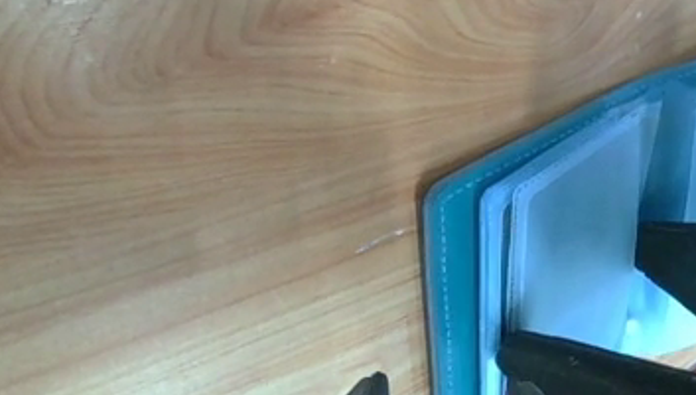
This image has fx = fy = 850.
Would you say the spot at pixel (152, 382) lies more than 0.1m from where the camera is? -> yes
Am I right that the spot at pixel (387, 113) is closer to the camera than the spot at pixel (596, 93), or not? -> yes
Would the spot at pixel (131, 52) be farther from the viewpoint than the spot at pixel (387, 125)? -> no
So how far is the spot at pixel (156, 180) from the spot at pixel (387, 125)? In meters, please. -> 0.049m
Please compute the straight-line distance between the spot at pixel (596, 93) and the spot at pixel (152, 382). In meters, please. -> 0.126m
